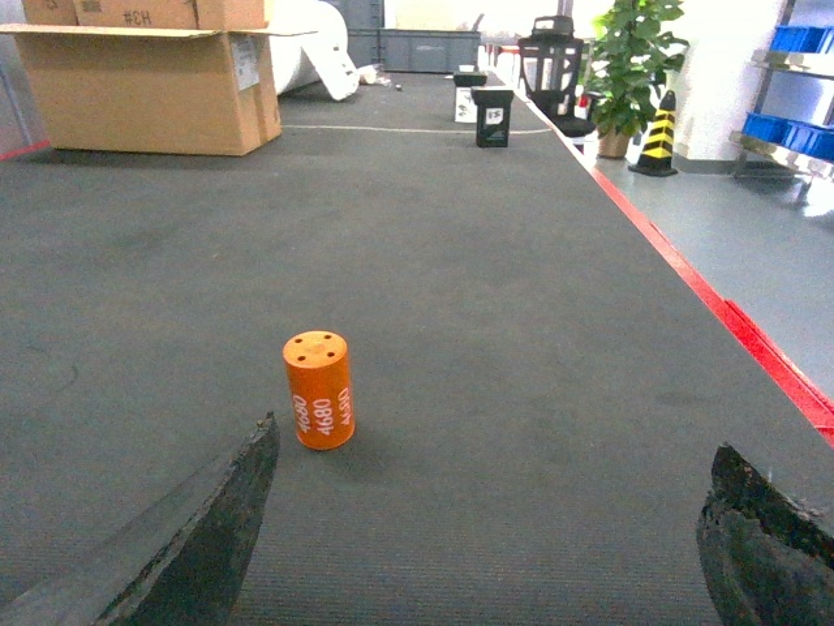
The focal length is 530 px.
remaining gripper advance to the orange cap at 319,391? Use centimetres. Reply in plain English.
Depth-wise, along the approach, the orange cap at 319,391 lies in front of the fingers by 21.7 centimetres.
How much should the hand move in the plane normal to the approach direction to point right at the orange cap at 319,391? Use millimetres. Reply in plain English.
The alignment correction needed for the orange cap at 319,391 in the end effector's frame is 87 millimetres to the left and 155 millimetres down.
